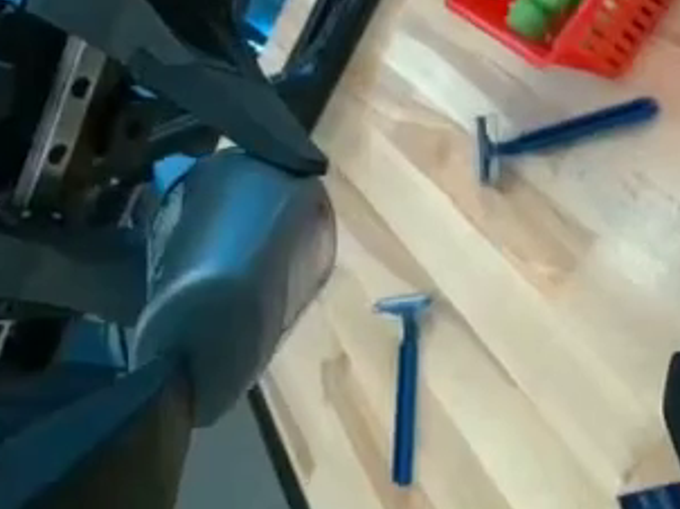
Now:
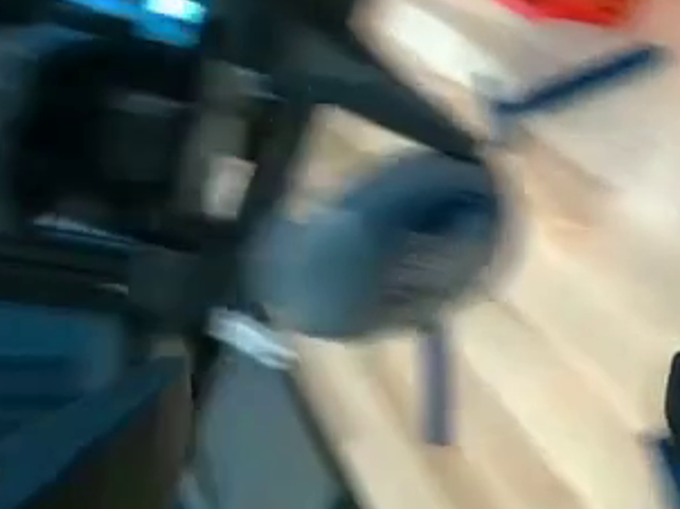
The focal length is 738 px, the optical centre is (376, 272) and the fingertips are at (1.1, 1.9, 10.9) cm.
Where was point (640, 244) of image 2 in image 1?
[619, 294]
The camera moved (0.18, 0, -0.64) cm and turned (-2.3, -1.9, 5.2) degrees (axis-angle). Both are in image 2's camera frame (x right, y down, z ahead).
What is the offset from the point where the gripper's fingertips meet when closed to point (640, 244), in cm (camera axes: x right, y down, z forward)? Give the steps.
Same point in image 1: (619, 294)
Lens distortion: small
With the camera's turn undone = (619, 294) rotated by (2.3, 1.9, -5.2) degrees = (646, 241)
Disparity in x = 646 - 640 = 6 px, too small to triangulate
Estimated depth ≈ 34.9 cm
Right of the camera = (x - centre x) × depth / focal length = (640 - 376) × 34.9 / 738 = 12.5 cm
Down from the camera = (y - centre y) × depth / focal length = (244 - 272) × 34.9 / 738 = -1.3 cm
Offset = (right, down, depth) - fingertips = (12.5, -1.3, 34.9) - (1.1, 1.9, 10.9) = (11.4, -3.2, 24.0) cm
Between the fingers? no
